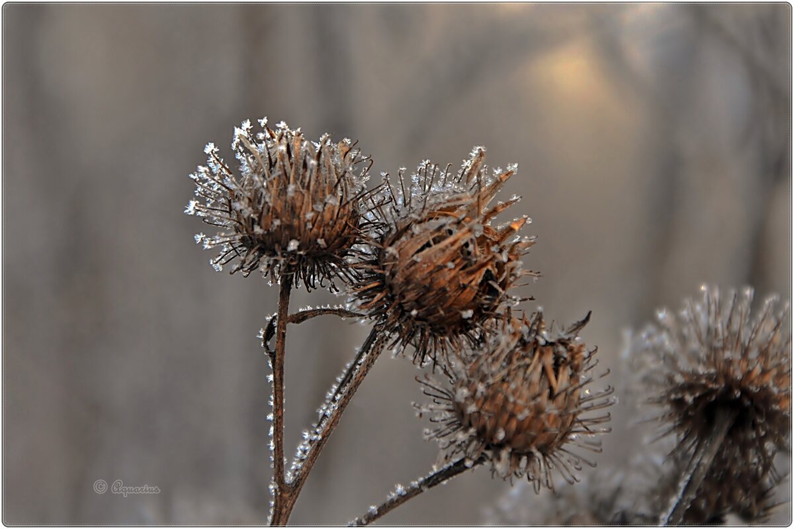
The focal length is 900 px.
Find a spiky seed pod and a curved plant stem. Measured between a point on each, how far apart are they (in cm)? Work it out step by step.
Spiky seed pod: pixel (441, 258), depth ≈ 11.2 cm
Curved plant stem: pixel (280, 404), depth ≈ 11.5 cm
Offset across the image ≈ 2.8 cm
Depth offset = 11.5 - 11.2 = 0.3 cm
Straight-line distance = √(offset across the image² + depth offset²) = √(2.8² + 0.3²) = 2.8 cm
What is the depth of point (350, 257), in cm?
12.1
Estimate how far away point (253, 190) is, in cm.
11.4
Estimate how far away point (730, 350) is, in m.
0.135
